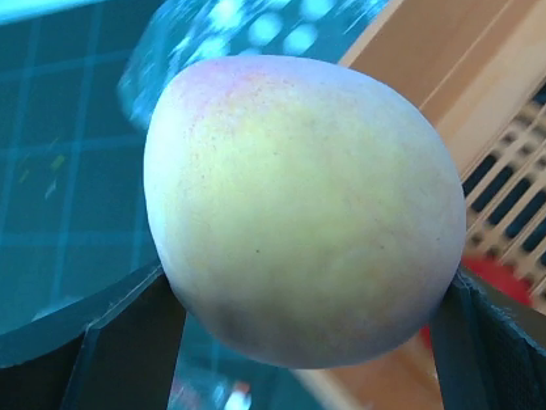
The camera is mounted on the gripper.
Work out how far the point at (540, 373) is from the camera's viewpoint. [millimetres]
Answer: Roughly 72 millimetres
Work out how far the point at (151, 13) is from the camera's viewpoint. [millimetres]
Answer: Roughly 605 millimetres
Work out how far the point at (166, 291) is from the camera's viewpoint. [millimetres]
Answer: Roughly 125 millimetres
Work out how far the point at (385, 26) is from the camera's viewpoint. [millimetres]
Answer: Roughly 292 millimetres
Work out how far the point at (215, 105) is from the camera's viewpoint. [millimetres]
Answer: Roughly 102 millimetres
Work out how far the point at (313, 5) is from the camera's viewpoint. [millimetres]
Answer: Roughly 501 millimetres
